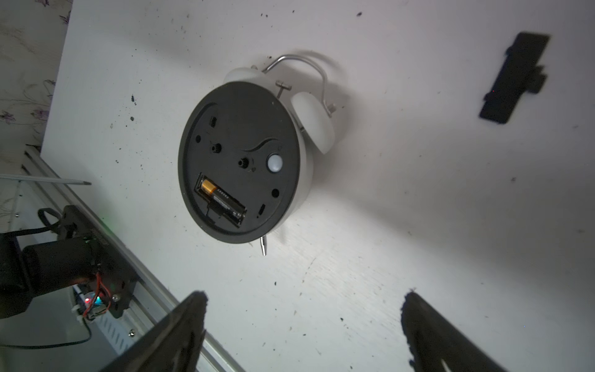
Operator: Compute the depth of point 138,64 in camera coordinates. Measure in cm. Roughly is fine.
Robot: ~30 cm.
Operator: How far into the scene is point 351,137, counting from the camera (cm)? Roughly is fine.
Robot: ~18 cm.
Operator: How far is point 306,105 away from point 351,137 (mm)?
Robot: ~55 mm.
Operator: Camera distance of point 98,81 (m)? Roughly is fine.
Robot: ~0.33 m.
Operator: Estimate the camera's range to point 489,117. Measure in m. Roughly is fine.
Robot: ~0.15 m.
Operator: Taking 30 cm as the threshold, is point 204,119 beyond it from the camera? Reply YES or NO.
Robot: NO.
